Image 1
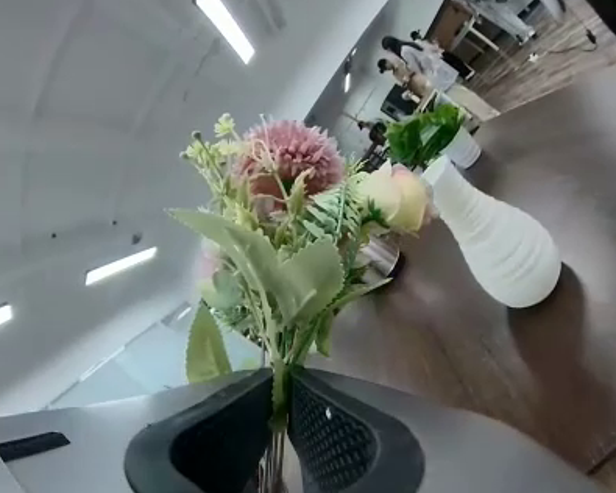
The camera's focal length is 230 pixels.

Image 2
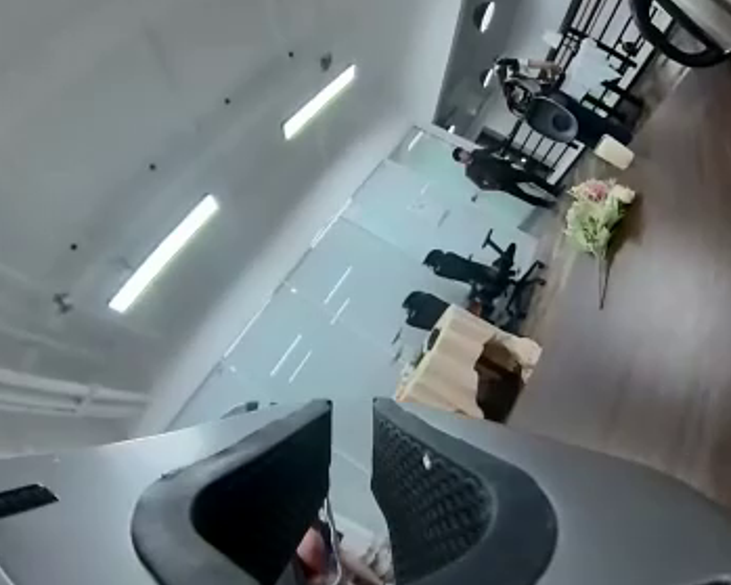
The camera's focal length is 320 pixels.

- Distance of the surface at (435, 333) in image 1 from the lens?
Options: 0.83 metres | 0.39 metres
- 0.39 metres
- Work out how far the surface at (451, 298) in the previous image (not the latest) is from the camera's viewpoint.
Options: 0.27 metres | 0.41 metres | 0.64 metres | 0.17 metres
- 0.41 metres
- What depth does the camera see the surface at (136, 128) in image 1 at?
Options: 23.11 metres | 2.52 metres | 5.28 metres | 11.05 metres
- 2.52 metres
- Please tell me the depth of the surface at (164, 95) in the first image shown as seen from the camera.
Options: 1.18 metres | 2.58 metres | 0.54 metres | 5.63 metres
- 2.58 metres
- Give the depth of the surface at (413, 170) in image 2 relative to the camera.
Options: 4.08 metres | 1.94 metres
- 4.08 metres
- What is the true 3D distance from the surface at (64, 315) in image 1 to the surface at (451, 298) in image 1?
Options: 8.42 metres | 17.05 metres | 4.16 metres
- 4.16 metres
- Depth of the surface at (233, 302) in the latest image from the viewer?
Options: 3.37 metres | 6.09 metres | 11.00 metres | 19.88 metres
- 3.37 metres
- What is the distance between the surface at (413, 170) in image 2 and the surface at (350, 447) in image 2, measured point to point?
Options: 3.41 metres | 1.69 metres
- 3.41 metres
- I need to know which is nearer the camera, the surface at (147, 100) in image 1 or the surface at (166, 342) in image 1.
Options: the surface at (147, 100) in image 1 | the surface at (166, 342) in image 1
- the surface at (147, 100) in image 1
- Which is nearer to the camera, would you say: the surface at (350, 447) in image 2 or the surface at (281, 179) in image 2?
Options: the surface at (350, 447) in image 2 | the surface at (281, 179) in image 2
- the surface at (350, 447) in image 2
